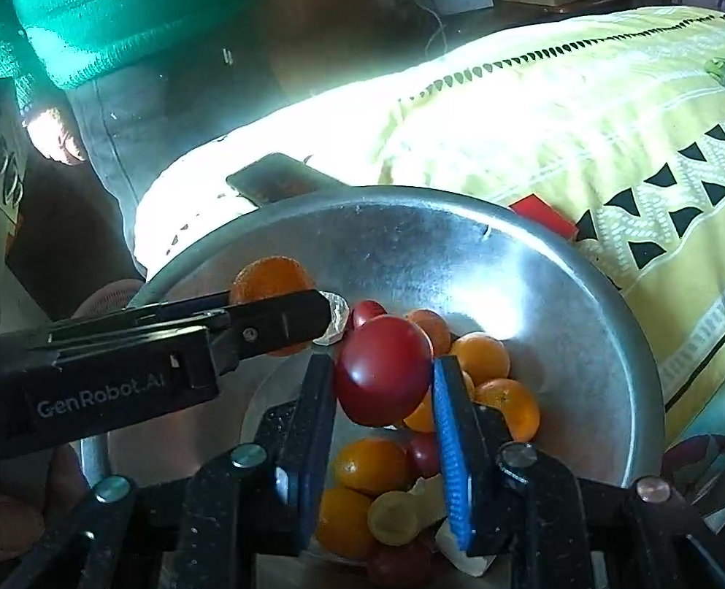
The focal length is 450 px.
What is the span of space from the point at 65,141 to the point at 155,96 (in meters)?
0.174

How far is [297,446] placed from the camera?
86 mm

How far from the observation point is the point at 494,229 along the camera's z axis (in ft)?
0.899

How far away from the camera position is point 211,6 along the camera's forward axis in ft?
1.690

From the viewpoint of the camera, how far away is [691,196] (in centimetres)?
34.6

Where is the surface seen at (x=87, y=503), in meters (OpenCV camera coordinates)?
(-0.050, 0.039, 0.065)

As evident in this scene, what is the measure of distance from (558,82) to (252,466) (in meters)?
0.638

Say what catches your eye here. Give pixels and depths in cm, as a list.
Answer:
- smooth red tomato (382, 360): 11.3 cm

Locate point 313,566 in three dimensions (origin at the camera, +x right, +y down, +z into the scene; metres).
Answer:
(-0.027, 0.144, 0.205)

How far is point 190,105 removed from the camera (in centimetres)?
57.9

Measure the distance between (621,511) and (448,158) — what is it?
42.9 centimetres

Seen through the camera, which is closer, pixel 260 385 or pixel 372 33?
pixel 260 385

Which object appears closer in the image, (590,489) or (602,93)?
(590,489)

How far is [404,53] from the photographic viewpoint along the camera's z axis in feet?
3.860

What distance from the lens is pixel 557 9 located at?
1.220 meters

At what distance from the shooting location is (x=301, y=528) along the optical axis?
71 mm

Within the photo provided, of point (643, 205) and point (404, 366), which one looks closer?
point (404, 366)

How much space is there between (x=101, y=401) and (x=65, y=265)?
3.987 ft
